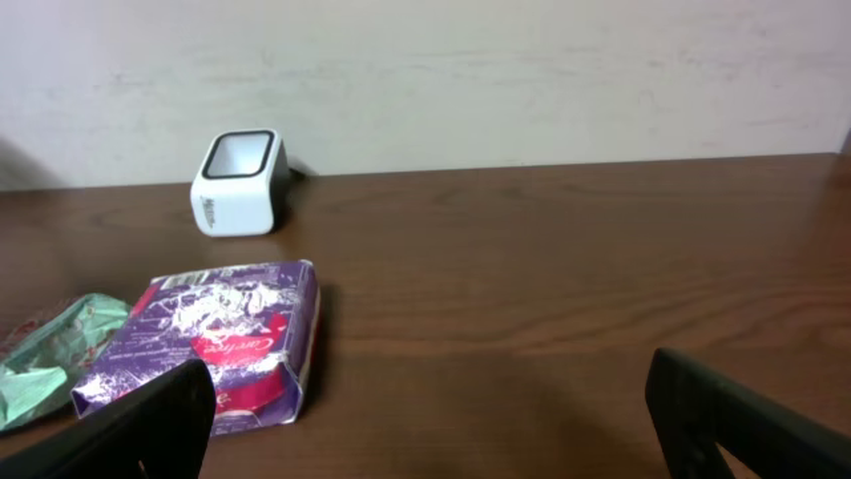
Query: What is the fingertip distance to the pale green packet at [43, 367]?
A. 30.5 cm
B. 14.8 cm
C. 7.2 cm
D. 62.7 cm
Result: A.
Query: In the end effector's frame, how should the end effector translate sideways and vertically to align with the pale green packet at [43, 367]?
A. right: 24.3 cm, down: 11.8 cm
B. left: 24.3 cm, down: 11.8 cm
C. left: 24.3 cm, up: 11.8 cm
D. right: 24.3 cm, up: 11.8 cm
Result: B.
